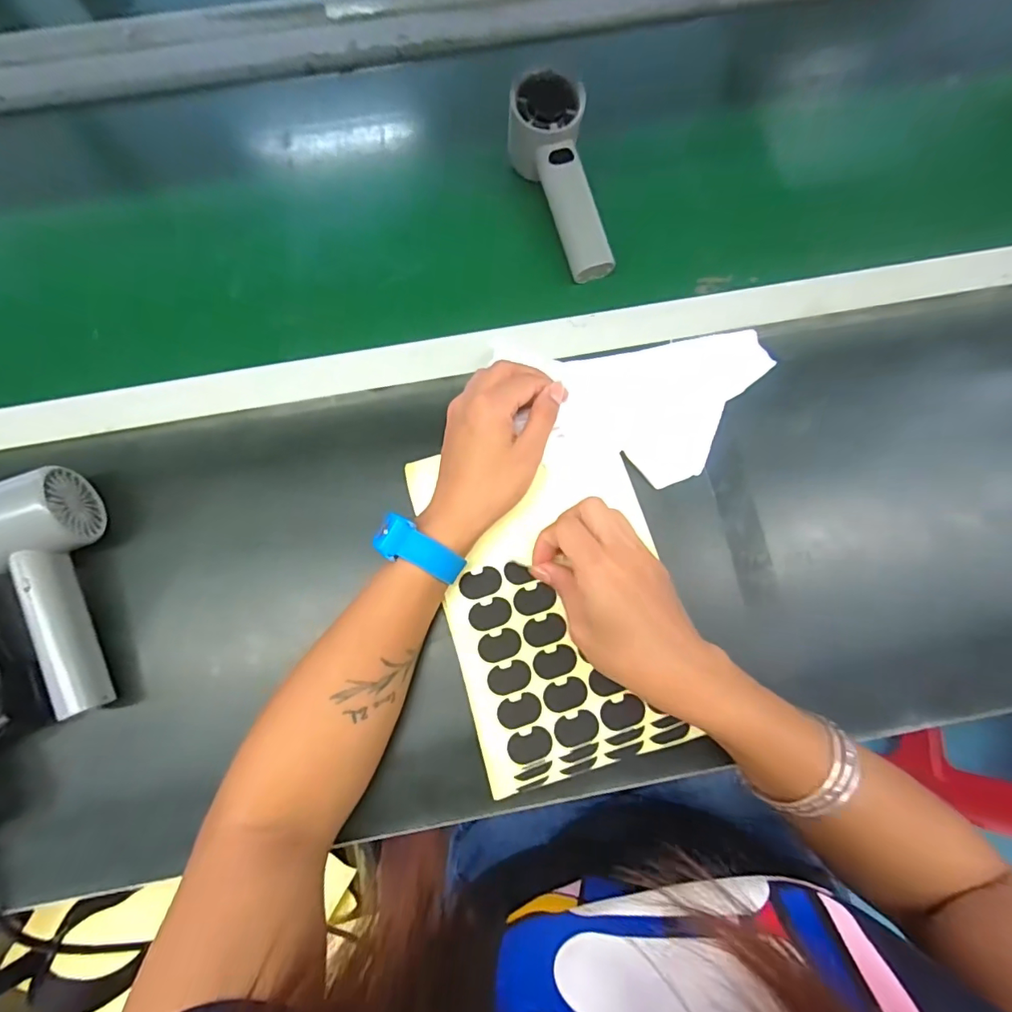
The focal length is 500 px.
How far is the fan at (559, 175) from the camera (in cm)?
40.5
